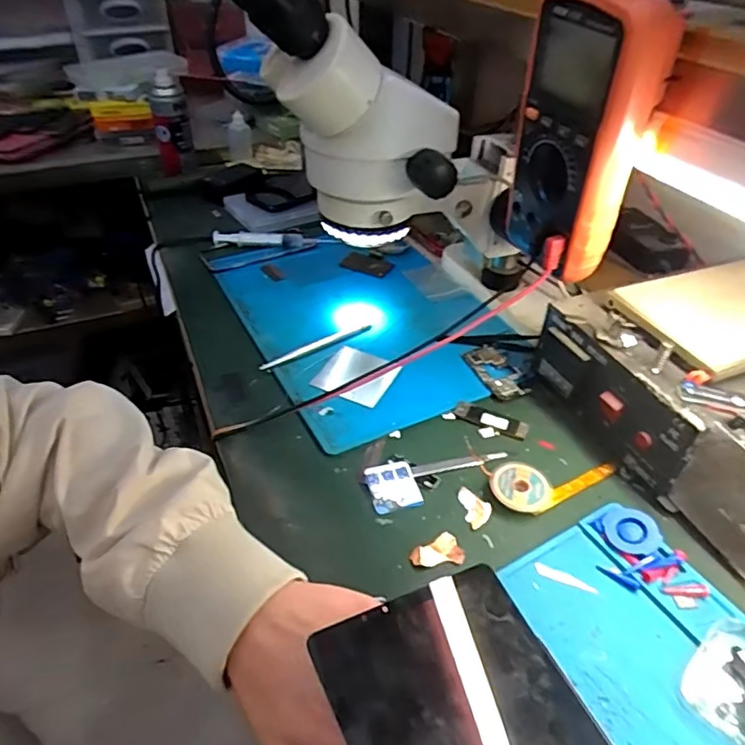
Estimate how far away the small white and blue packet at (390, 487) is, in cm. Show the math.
Edge pixels: (369, 493), (416, 481)
Real size parallel to the image plane ~ 3.8 cm
Size in pixels = sqrt((416 - 369)**2 + (493 - 481)**2) = 49 px
Focal length ~ 560 px
Depth = focal length * real size / size in pixels = 560 * 3.8 / 49 = 43.4 cm
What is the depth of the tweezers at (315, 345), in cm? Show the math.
Edge pixels: (259, 369), (370, 324)
Real size parallel to the image plane ~ 12.1 cm
Size in pixels = sqrt((370 - 259)**2 + (369 - 324)**2) = 120 px
Depth = focal length * real size / size in pixels = 560 * 12.1 / 120 = 56.5 cm
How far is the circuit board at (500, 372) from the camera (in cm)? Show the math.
Edge pixels: (462, 356), (528, 356)
Real size parallel to the image plane ~ 6.3 cm
Size in pixels = 528 - 462 = 66 px
Depth = focal length * real size / size in pixels = 560 * 6.3 / 66 = 53.5 cm
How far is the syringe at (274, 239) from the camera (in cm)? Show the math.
Edge pixels: (211, 238), (336, 242)
Real size parallel to the image plane ~ 16.3 cm
Size in pixels = sqrt((336 - 211)**2 + (242 - 238)**2) = 125 px
Depth = focal length * real size / size in pixels = 560 * 16.3 / 125 = 73.0 cm
